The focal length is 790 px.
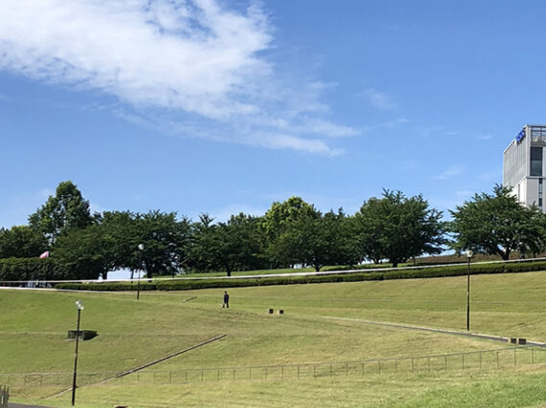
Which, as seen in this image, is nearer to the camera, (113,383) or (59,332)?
(113,383)

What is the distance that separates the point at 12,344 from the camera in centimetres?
6392

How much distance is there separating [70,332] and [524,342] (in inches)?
1403

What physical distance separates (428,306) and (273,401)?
40566 millimetres

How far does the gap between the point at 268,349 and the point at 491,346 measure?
635 inches

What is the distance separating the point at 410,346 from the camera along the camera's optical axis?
51.3 meters

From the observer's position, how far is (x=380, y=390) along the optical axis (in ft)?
125

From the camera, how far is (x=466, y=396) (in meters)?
24.7

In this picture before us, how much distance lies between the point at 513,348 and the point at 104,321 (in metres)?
38.1

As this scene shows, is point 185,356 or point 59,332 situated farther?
point 59,332

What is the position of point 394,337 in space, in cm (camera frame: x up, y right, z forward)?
(-933, 846, 5492)

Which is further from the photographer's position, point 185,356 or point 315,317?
point 315,317

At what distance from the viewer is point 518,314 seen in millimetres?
64432

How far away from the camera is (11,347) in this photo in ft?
207

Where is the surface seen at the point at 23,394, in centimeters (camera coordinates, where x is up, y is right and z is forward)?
(-1164, -1524, 4875)

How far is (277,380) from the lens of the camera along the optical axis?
44425 mm

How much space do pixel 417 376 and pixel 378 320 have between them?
29.1 meters

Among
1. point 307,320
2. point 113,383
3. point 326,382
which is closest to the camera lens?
point 326,382

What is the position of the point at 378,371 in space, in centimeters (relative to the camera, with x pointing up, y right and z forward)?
(-929, 584, 4380)

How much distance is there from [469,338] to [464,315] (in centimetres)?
1506

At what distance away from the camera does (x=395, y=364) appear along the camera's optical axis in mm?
44833

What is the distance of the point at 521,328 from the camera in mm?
58717

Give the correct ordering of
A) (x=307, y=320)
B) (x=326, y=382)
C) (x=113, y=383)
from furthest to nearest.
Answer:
(x=307, y=320) > (x=113, y=383) > (x=326, y=382)
